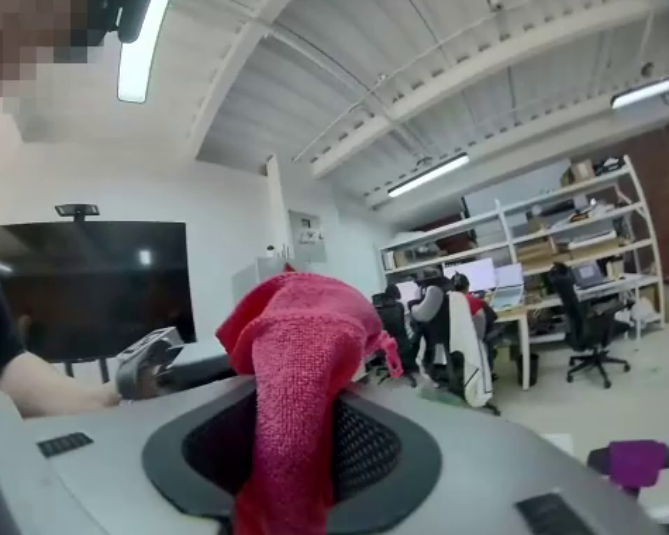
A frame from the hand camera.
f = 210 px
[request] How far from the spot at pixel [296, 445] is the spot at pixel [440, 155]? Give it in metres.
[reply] roughly 3.711 metres
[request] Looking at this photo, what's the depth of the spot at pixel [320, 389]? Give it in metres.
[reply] roughly 0.078 metres
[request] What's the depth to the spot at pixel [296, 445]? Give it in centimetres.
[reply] roughly 6.9 centimetres
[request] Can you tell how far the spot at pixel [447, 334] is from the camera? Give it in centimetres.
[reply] roughly 145.2 centimetres
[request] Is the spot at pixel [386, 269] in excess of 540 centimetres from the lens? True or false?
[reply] false
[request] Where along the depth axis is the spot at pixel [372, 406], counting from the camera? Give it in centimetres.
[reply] roughly 7.6 centimetres
